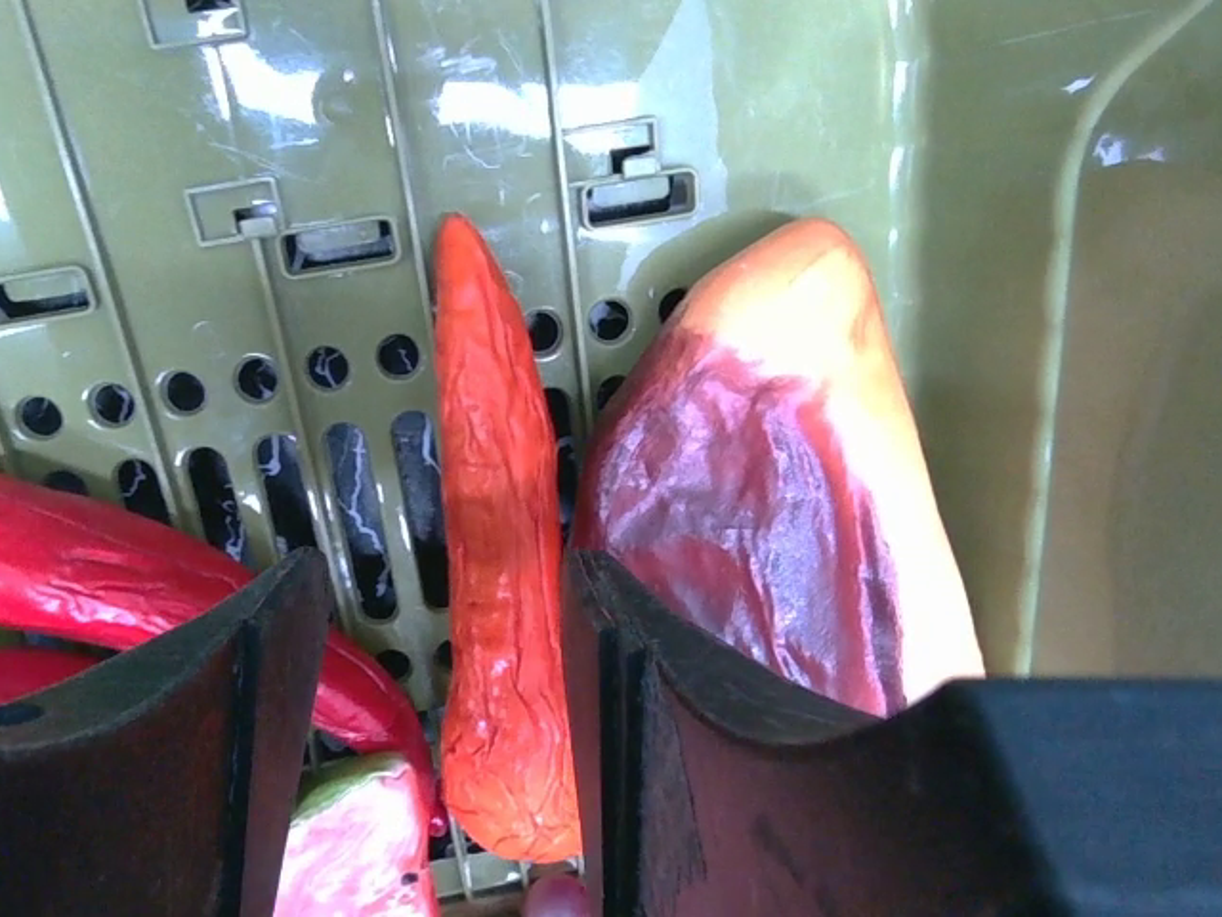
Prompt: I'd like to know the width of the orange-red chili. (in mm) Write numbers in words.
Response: twenty-four millimetres

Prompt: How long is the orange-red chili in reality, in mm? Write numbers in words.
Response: one hundred thirty-seven millimetres

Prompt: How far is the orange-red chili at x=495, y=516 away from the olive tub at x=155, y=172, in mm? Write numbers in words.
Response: ninety-six millimetres

